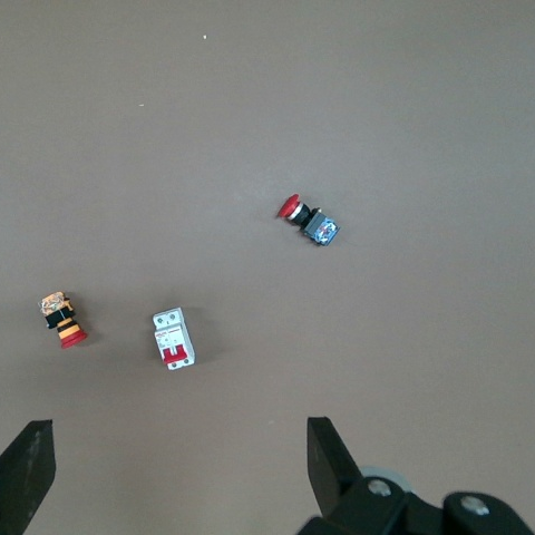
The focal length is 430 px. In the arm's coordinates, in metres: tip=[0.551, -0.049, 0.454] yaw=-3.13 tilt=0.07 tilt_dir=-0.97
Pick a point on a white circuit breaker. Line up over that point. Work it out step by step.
White circuit breaker: at (173, 334)
Spot straight below the gripper: (210, 291)
Gap right in the image: about -0.048 m
Gap up in the image: about -0.049 m
Image right, in the arm's axes = (cos(yaw), sin(yaw)) = (cos(-3.13), sin(-3.13)) = (-1.000, -0.012)
Image up, in the arm's axes = (-sin(yaw), cos(yaw)) = (0.012, -1.000)
Move = gap right * image right + gap up * image up = -0.048 * (-1.000, -0.012) + (-0.049) * (0.012, -1.000) = (0.047, 0.050) m
New position = tip + move = (0.551, -0.049) + (0.047, 0.050) = (0.598, 0.001) m
Length of the move = sqrt(0.047^2 + 0.050^2) = 0.069 m
Already lined up (within 0.02 m)? 0.069 >= 0.02, so no
